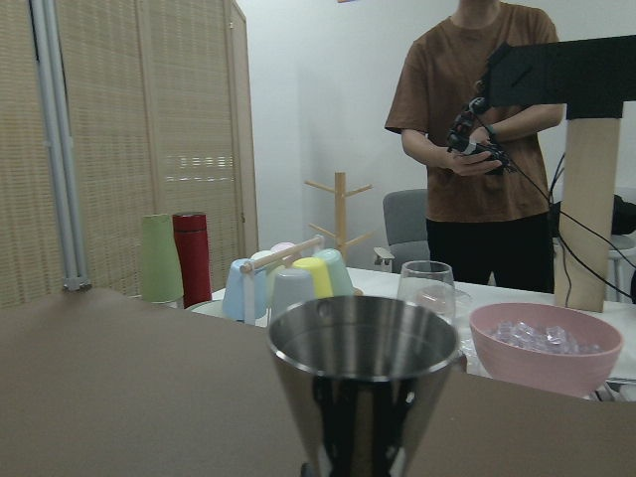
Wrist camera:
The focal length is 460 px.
**What distance is the surface at 82,384 from the camera at? No need to be exact.**
Approx. 20 inches.

**What distance is the surface at 380,62 from the camera at? No need to be exact.**
Approx. 94 inches.

**What distance is the surface at 118,161 from the camera at? No need to be exact.**
Approx. 57 inches.

**What distance is the surface at 24,69 from the camera at? No need to be exact.**
Approx. 45 inches.

**What distance is the surface at 487,441 from the camera at? No need to be exact.**
Approx. 15 inches.

**What distance is the surface at 86,140 from the camera at? No need to be exact.**
Approx. 52 inches.

